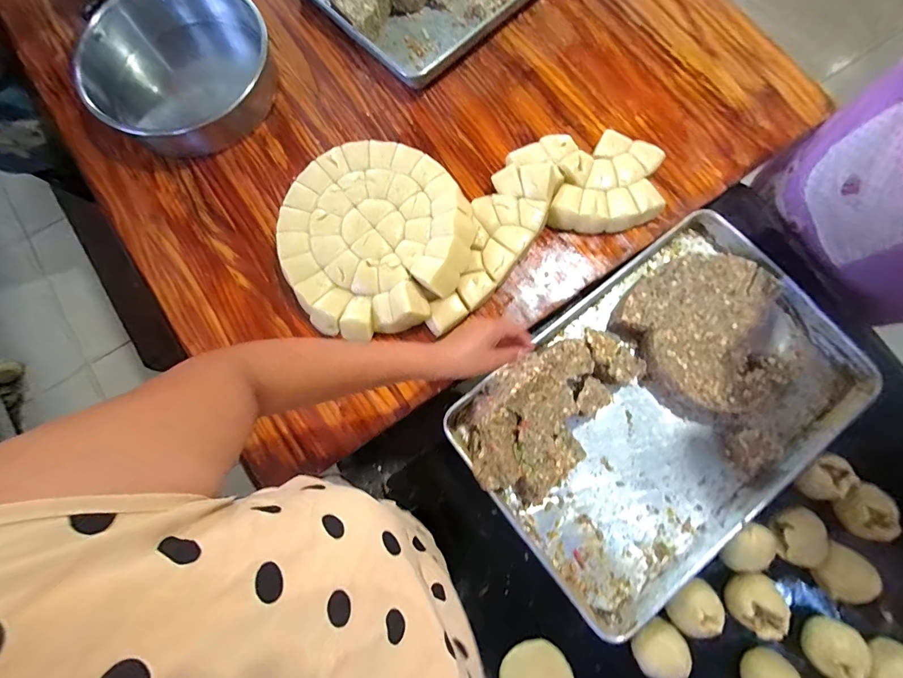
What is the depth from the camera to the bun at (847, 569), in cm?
58.3
